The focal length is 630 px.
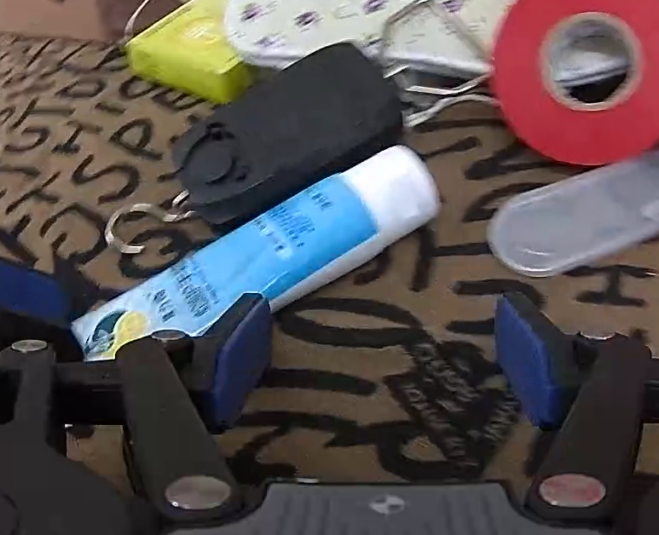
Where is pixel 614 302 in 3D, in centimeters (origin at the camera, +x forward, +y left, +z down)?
(16.8, -8.0, 1.2)

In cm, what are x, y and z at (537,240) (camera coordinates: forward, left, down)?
(18.5, -6.2, -0.7)

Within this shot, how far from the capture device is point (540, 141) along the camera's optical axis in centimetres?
20.7

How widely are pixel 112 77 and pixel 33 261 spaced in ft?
0.48

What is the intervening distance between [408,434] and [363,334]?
0.04 meters

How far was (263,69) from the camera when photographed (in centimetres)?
28.5

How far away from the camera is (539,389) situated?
9.5 cm

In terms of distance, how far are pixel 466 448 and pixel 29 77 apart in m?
0.34

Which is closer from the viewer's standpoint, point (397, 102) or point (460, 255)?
point (460, 255)

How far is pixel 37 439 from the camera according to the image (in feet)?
0.23

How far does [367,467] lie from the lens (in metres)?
0.15

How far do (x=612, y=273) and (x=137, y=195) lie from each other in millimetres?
182

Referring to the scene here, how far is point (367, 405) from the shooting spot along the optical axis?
0.537 ft

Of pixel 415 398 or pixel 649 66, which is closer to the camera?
pixel 415 398

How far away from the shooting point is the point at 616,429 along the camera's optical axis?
2.72 inches

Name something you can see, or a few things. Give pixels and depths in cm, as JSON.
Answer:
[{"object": "tube", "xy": [285, 233], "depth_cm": 18.9}]

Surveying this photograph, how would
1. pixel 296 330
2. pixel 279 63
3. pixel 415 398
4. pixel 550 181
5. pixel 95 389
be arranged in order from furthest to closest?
pixel 279 63 → pixel 550 181 → pixel 296 330 → pixel 415 398 → pixel 95 389

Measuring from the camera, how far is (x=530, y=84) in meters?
0.21
